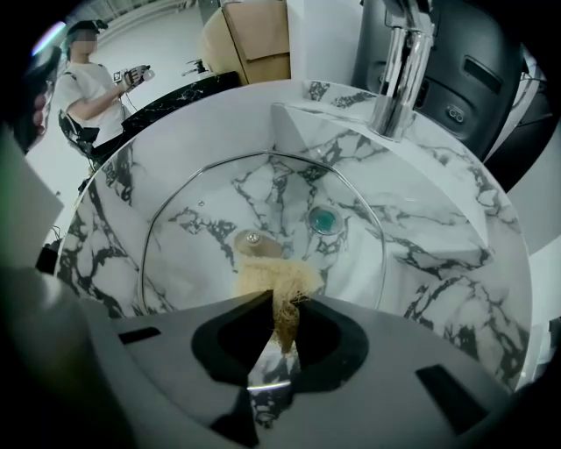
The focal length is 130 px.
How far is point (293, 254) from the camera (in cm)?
18.9
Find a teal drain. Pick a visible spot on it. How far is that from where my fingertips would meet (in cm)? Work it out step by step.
Where the fingertips would meet: at (273, 288), depth: about 10.7 cm
Teal drain: at (324, 218), depth: about 21.7 cm
Ahead = object depth - fingertip depth = 21.7 - 10.7 = 11.0 cm
Right of the fingertips: about 7.9 cm
Down from the fingertips: about -6.5 cm
Total distance = sqrt(ahead^2 + right^2 + down^2) = sqrt(11.0^2 + 7.9^2 + (-6.5)^2) = 15.0 cm
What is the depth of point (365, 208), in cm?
18.1
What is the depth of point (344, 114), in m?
0.157
